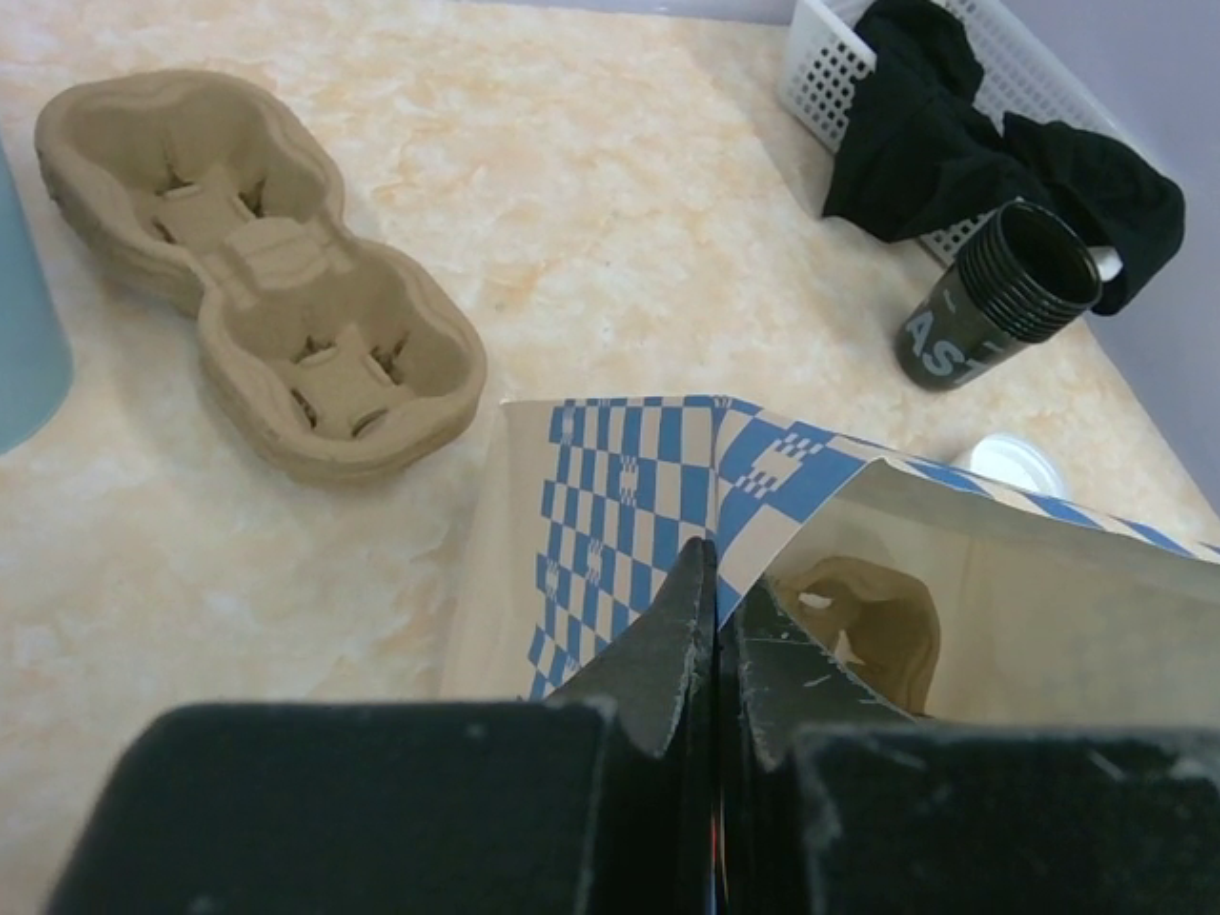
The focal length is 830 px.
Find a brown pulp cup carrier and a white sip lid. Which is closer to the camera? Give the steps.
Brown pulp cup carrier: pixel (197, 189), depth ~ 40.0 cm
White sip lid: pixel (1005, 458), depth ~ 57.8 cm
Compare the depths: 40.0 < 57.8
Closer: brown pulp cup carrier
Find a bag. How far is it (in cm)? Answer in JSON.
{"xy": [647, 481], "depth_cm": 17.1}
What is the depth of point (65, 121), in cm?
34.6
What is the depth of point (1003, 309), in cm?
53.6
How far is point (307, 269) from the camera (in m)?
0.366
